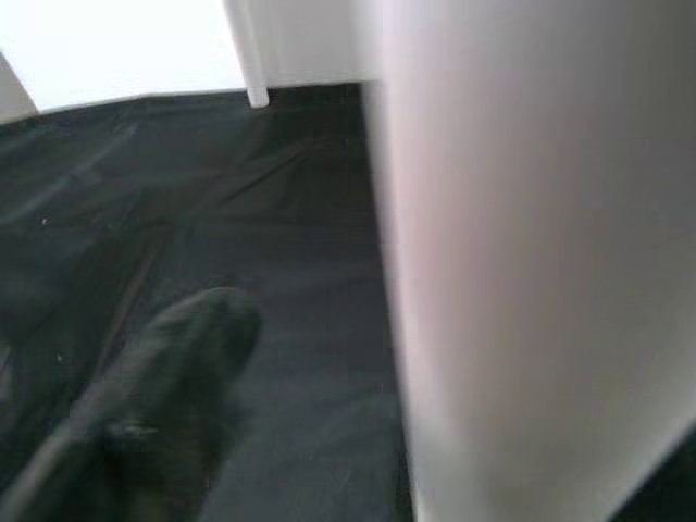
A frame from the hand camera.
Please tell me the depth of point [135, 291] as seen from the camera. 0.353 meters or so.
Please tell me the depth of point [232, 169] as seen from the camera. 0.490 meters or so.
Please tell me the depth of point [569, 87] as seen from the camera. 0.040 meters or so.
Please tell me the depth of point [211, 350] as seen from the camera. 0.078 meters or so.
